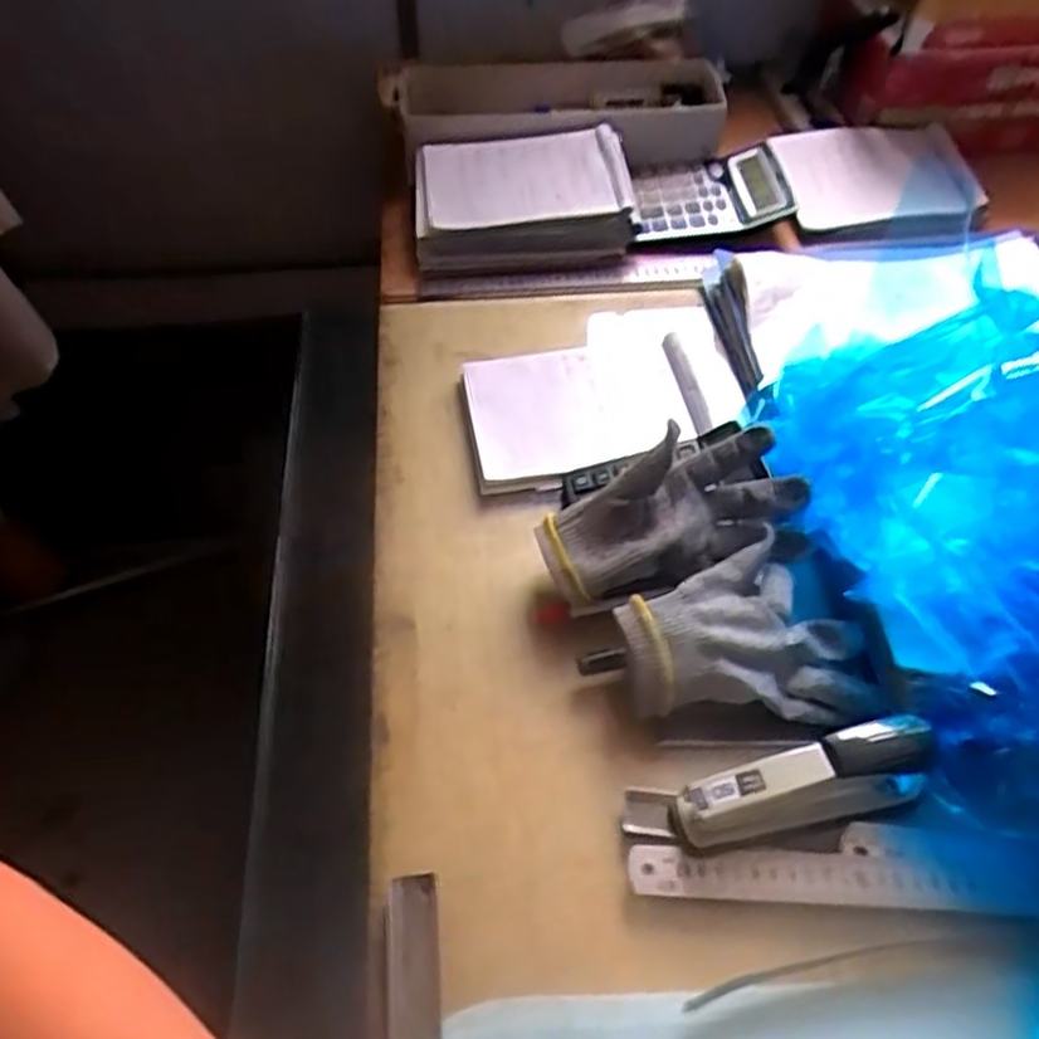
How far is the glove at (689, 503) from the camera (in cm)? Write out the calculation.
Endpoints: (555, 590), (773, 439)
Physical span ≈ 17.9 cm
Span in pixels = √((773 − 555)² + (590 − 439)²) = 265 px
Focal length ≈ 900 px
Depth = focal length × physical span / span in pixels = 900 × 17.9 / 265 = 60.8 cm
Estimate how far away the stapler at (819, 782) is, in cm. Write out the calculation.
Endpoints: (669, 818), (935, 749)
Physical span ≈ 15.9 cm
Span in pixels = √((935 − 669)² + (818 − 749)²) = 275 px
Depth = focal length × physical span / span in pixels = 900 × 15.9 / 275 = 52.0 cm
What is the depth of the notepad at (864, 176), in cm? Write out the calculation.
Endpoints: (786, 184), (976, 176)
Physical span ≈ 20.8 cm
Span in pixels = √((976 − 786)² + (184 − 176)²) = 190 px
Depth = focal length × physical span / span in pixels = 900 × 20.8 / 190 = 98.5 cm
